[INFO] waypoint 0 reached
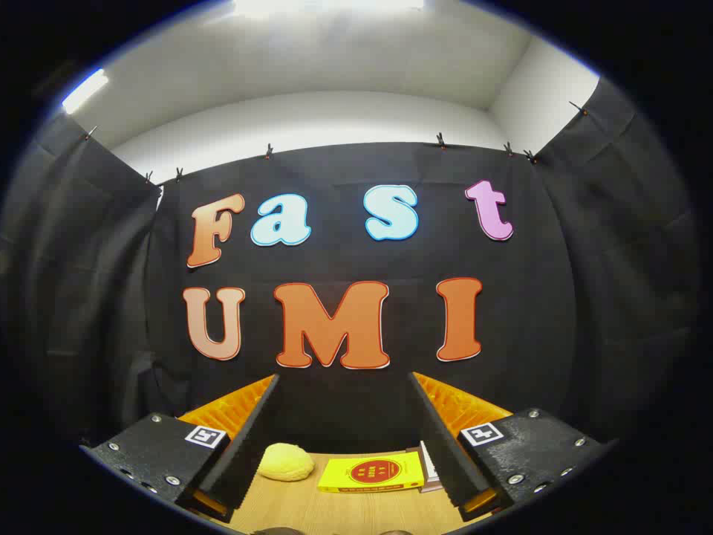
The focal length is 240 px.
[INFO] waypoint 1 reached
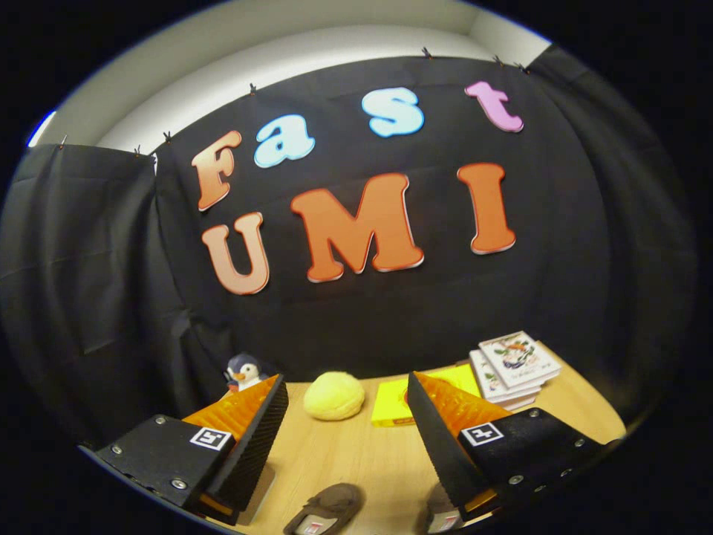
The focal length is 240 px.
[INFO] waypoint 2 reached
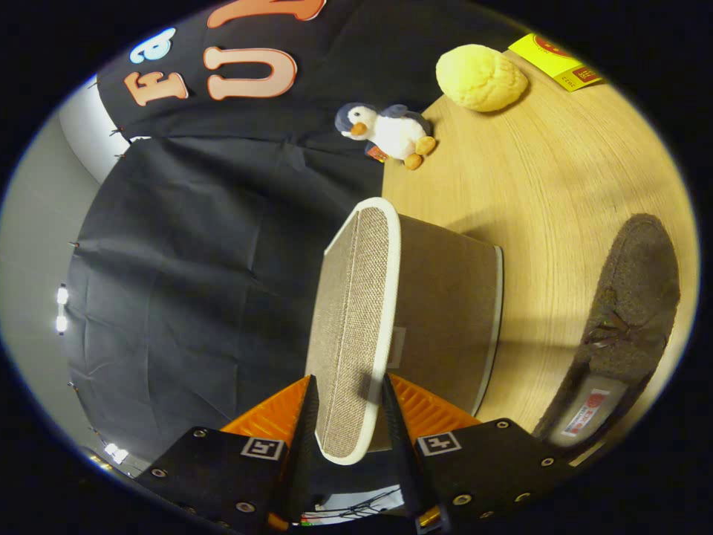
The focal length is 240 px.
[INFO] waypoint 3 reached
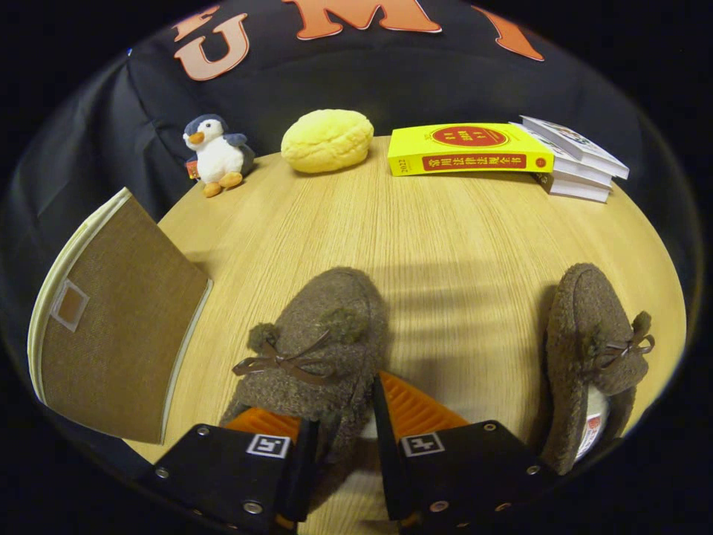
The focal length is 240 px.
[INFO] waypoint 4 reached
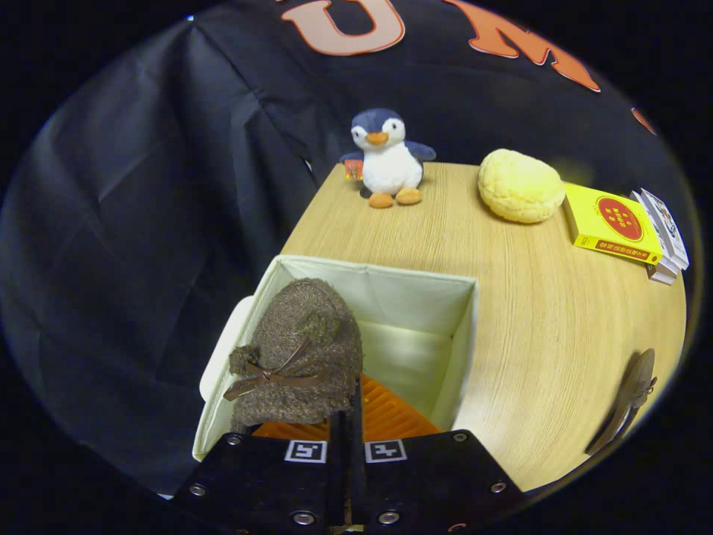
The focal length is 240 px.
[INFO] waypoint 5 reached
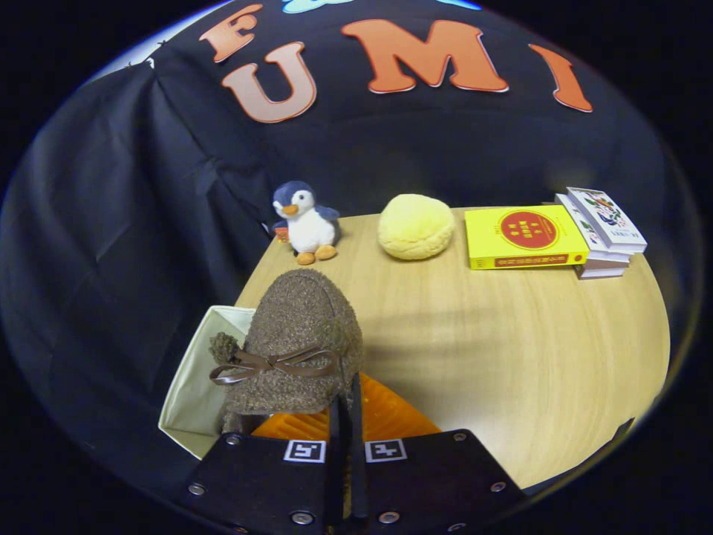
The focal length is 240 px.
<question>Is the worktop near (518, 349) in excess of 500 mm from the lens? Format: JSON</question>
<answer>{"answer": false}</answer>
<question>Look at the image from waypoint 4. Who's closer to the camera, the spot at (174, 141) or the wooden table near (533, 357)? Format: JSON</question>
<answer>{"answer": "wooden table near (533, 357)"}</answer>
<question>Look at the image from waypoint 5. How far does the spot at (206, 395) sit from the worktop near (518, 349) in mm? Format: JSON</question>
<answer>{"answer_mm": 515}</answer>
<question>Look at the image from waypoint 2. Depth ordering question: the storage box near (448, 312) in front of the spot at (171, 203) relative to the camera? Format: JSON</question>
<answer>{"answer": true}</answer>
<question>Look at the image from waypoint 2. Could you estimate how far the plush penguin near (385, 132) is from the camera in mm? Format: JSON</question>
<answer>{"answer_mm": 448}</answer>
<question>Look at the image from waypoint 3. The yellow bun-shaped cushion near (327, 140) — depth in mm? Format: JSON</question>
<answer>{"answer_mm": 340}</answer>
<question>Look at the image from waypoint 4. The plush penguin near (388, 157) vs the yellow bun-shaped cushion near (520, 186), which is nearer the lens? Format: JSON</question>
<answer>{"answer": "yellow bun-shaped cushion"}</answer>
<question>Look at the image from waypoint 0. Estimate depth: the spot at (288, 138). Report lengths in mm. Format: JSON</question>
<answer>{"answer_mm": 1115}</answer>
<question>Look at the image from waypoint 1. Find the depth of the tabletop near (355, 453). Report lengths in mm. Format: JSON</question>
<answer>{"answer_mm": 410}</answer>
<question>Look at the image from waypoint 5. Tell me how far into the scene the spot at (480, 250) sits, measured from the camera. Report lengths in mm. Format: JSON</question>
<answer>{"answer_mm": 442}</answer>
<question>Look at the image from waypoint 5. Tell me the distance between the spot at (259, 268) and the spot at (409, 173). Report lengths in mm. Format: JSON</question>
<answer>{"answer_mm": 536}</answer>
